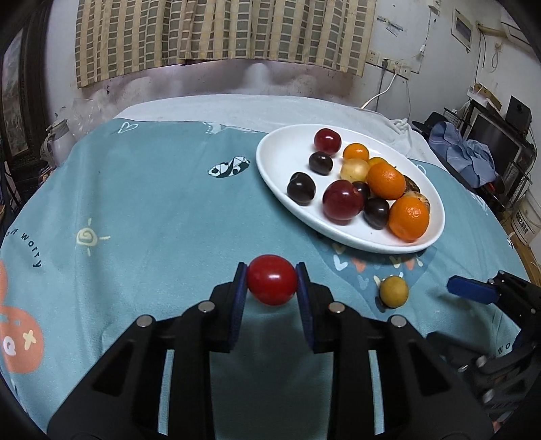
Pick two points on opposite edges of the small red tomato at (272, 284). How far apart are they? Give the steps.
True size ~ 3.0 cm
Opposite edges: (272, 254), (272, 306)
Size in pixels = 306 - 254 = 52 px
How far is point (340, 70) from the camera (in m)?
0.75
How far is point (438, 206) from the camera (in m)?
0.21
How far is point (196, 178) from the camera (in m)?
0.23
